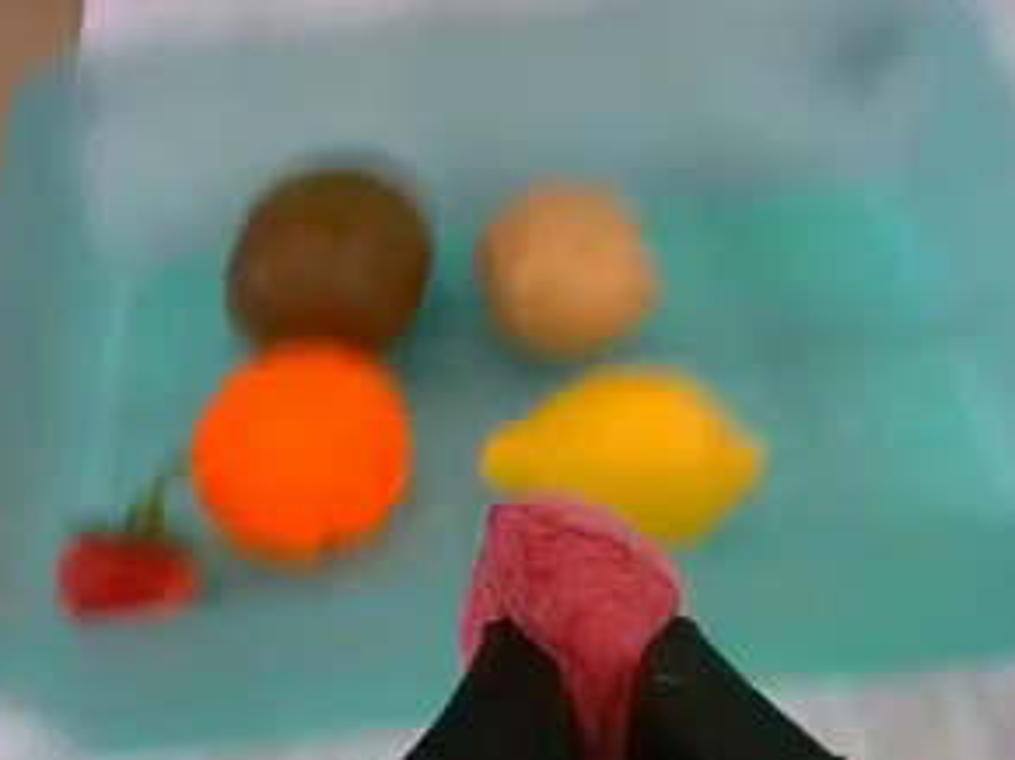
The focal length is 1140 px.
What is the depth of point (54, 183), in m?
0.30
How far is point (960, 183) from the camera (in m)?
0.32
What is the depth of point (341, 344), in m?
0.29
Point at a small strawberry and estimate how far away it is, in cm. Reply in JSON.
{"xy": [127, 565], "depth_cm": 25.0}
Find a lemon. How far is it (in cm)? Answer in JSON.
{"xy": [631, 443], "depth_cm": 25.8}
